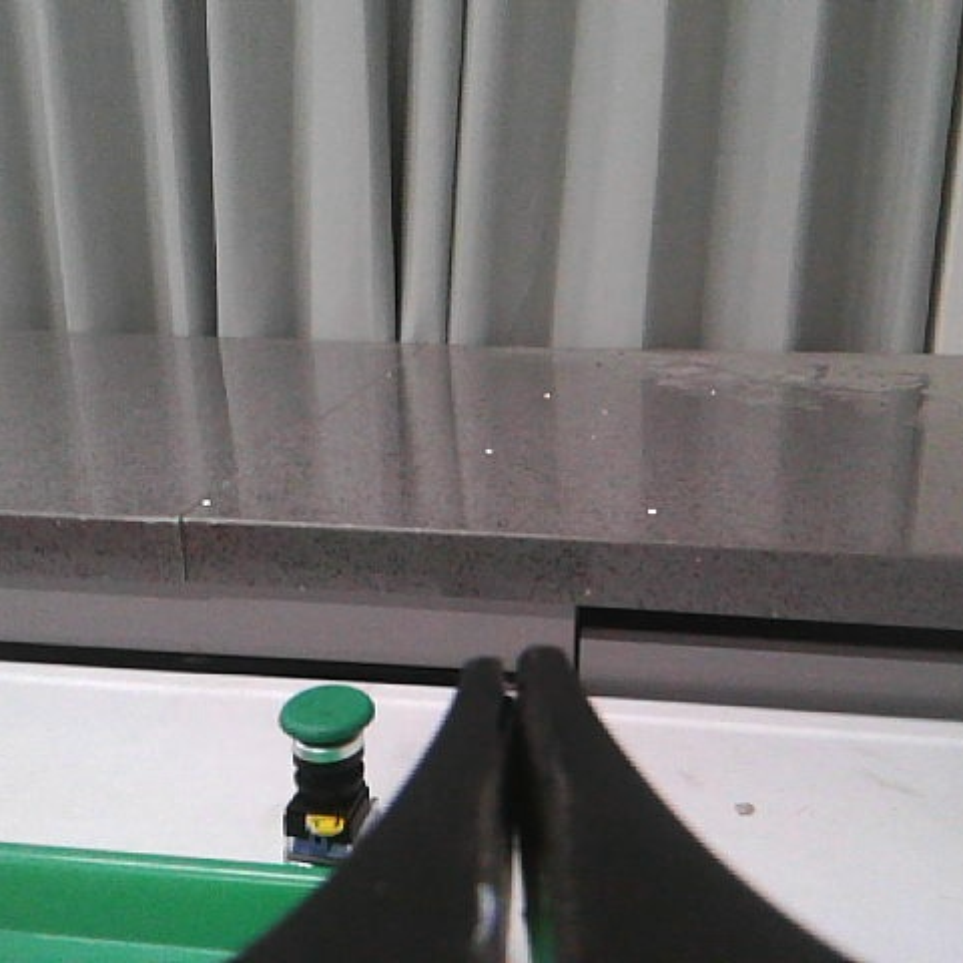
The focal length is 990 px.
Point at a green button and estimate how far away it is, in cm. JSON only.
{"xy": [326, 713], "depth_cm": 40.1}
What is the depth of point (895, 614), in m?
0.52
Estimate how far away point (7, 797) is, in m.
0.47
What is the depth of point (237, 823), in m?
0.46
